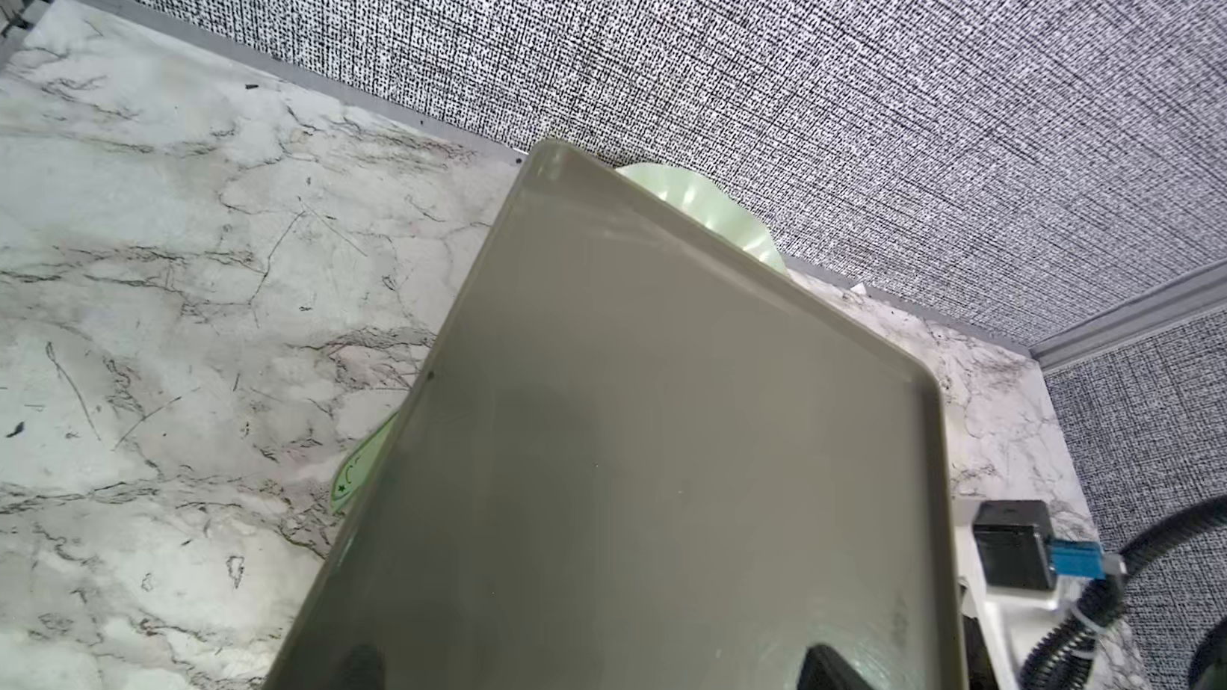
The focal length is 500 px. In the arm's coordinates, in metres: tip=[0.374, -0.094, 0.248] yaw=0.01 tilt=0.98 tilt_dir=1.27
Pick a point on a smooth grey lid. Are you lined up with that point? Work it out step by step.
Smooth grey lid: at (625, 434)
Spot straight below the gripper: (519, 657)
Offset right in the picture ~ 0.031 m
Offset up in the picture ~ 0.058 m
Picture right, in the arm's axes = (cos(yaw), sin(yaw)) = (cos(0.01), sin(0.01)) = (1.000, 0.010)
Picture up, in the arm's axes = (-sin(yaw), cos(yaw)) = (-0.010, 1.000)
Move = offset right * picture right + offset up * picture up = 0.031 * (1.000, 0.010) + 0.058 * (-0.010, 1.000) = (0.030, 0.058) m
New position = tip + move = (0.374, -0.094) + (0.030, 0.058) = (0.404, -0.036) m
Length of the move = sqrt(0.030**2 + 0.058**2) = 0.065 m
Lined up (within 0.02 m)? 0.065 >= 0.02, so no
